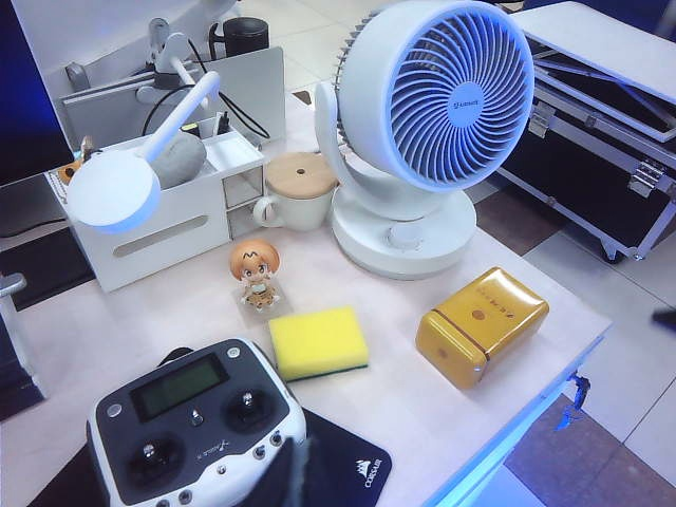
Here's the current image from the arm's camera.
**Need to know if the point at (303, 85) is further from the camera than the grey controller at (195, 428). Return a boolean.**
true

**Need to know if the point at (30, 427) is further from the camera than the point at (617, 172). Return a boolean.**
false

**Need to know if the point at (655, 395) is further from the camera than the point at (556, 156). Return a boolean.**
false

**How far away from the viewer does the point at (605, 170) sit? Measure in metres.**
around 1.67 meters

**Depth reading at the point at (628, 171)? Measure in metres.**
around 1.60 meters

